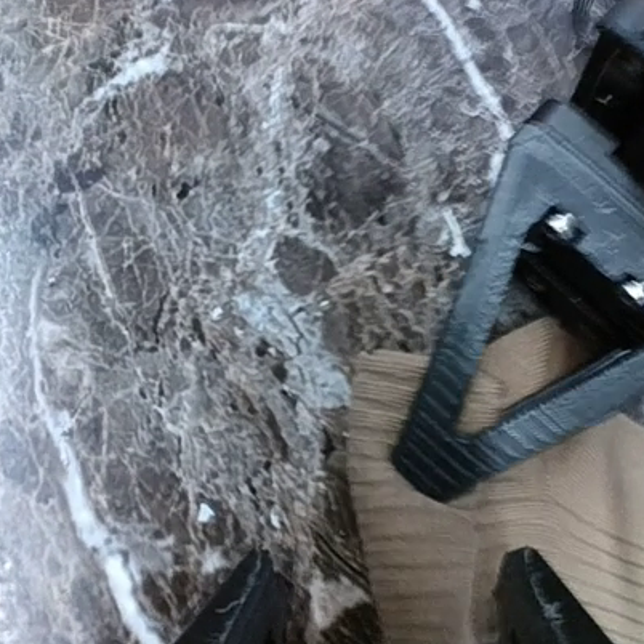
Q: How far do the fingertips need to slide left or right to match up with the tan sock, in centimetres? Reply in plain English.
A: Measured sideways from the fingers, the position of the tan sock is 7.8 centimetres to the right.
Q: How far in front of the tool tip does the tan sock sit along the gripper's pointing direction, ignoring sideways offset, in centimetres? Reply in plain English.
A: Measured along the approach axis, the fingertips are short of the tan sock by 4.5 centimetres.
